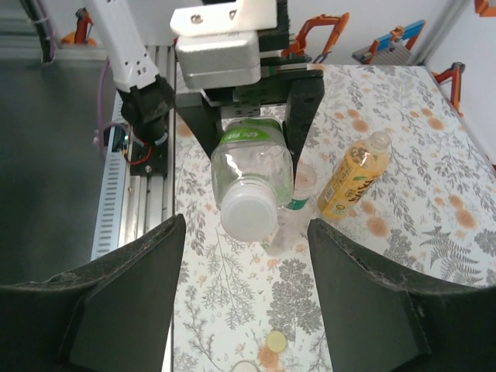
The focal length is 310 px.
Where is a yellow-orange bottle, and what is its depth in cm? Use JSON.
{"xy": [353, 180], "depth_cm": 45.8}
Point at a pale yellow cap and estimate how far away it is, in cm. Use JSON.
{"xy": [275, 339], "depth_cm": 45.8}
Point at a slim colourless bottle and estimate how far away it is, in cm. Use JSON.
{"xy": [301, 203], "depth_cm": 40.6}
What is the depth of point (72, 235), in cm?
51.1
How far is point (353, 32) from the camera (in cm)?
83.9
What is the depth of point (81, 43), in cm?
77.1
